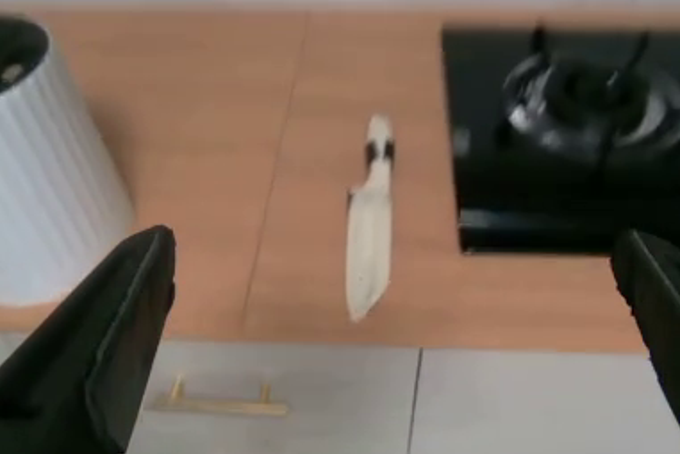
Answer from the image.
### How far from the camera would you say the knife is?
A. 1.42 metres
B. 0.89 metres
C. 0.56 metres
C

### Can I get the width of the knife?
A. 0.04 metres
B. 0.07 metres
A

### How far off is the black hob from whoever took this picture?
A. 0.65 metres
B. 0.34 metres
A

